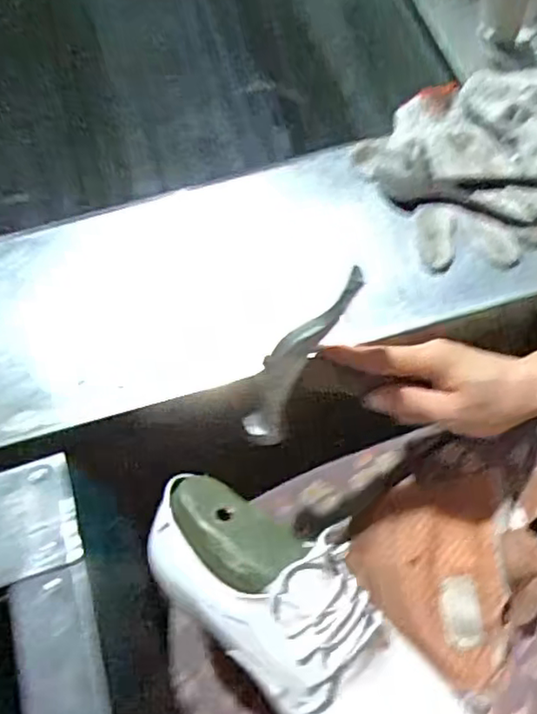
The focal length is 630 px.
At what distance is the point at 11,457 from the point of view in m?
0.513

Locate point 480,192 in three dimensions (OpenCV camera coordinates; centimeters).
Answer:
(18.7, -14.5, 55.6)

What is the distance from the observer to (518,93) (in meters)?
0.581

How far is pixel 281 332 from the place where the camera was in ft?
1.773

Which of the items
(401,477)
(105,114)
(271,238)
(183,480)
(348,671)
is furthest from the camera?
(105,114)

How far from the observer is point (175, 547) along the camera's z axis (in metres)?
0.424

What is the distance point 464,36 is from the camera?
68.9 centimetres

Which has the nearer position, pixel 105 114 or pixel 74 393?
pixel 74 393

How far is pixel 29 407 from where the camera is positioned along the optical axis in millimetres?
526

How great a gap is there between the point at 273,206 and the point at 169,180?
161mm

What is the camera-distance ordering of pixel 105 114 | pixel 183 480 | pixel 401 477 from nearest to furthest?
pixel 183 480, pixel 401 477, pixel 105 114

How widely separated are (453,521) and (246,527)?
0.564 ft

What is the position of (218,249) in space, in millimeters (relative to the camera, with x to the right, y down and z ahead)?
(-44, -96, 590)

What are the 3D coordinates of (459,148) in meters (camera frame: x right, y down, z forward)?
(0.173, -0.188, 0.578)

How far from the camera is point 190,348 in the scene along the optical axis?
545mm

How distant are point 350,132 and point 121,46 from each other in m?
0.248

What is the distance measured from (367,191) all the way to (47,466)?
1.169ft

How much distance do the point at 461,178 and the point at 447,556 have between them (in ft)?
1.077

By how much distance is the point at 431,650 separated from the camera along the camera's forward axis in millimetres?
452

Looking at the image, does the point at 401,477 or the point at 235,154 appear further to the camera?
the point at 235,154

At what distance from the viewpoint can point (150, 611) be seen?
540 mm

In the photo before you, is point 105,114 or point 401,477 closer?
point 401,477

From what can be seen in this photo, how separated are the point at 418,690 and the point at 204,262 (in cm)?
39.1
